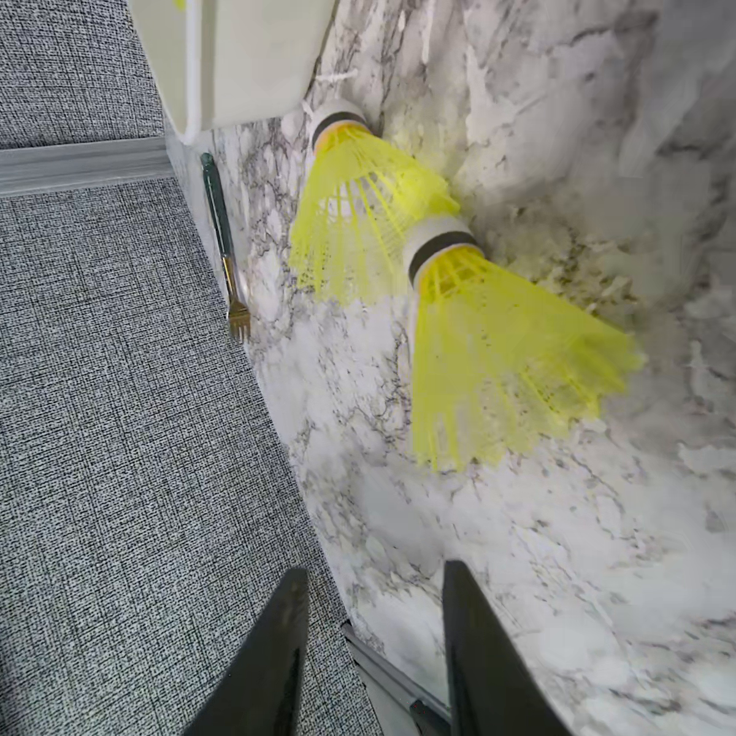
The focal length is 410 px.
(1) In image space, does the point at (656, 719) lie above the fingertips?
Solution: No
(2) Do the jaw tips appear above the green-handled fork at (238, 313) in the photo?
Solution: No
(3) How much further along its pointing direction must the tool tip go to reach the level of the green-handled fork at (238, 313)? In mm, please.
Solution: 395 mm
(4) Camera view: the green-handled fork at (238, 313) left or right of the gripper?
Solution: Left
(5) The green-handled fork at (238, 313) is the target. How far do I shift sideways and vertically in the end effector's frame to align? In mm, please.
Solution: Left by 163 mm; down by 86 mm
